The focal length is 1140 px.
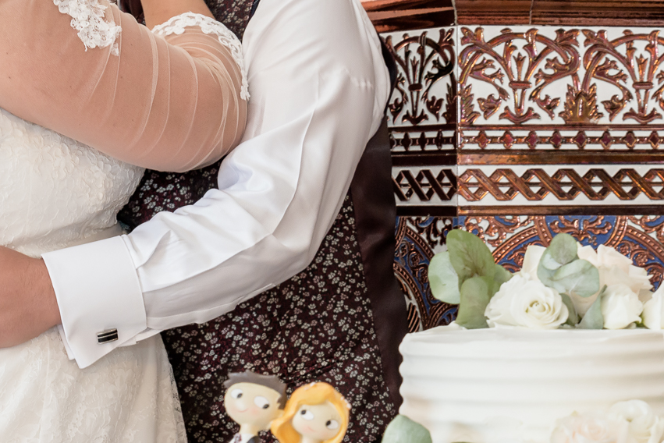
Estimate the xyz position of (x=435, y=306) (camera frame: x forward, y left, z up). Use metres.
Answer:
(1.90, -0.17, -0.14)

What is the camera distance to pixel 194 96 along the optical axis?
58.1 inches

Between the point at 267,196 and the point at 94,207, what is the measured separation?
0.80 feet

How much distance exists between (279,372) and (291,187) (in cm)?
31

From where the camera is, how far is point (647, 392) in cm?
95

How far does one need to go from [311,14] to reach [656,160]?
1.98 feet

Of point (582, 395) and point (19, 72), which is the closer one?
point (582, 395)

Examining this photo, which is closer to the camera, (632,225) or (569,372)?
(569,372)

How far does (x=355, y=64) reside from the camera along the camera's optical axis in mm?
1757

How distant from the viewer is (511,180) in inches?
73.1

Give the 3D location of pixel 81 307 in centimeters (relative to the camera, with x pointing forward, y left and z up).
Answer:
(143, 32, -11)

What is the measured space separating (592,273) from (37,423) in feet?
2.42

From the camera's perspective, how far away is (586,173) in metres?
1.87

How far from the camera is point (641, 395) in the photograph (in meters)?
0.95

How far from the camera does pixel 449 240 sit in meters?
1.08

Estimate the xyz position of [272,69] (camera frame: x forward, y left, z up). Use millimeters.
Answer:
(1689, 88, 226)

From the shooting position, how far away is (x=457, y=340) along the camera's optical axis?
3.24 ft

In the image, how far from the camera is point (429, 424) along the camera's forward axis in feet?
3.20

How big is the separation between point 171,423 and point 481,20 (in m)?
0.80

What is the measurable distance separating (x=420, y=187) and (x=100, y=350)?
0.67 meters

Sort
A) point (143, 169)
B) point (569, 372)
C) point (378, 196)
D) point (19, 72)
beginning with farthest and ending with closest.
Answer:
point (378, 196), point (143, 169), point (19, 72), point (569, 372)

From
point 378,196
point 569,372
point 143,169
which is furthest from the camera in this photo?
point 378,196

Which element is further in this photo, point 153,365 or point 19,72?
point 153,365
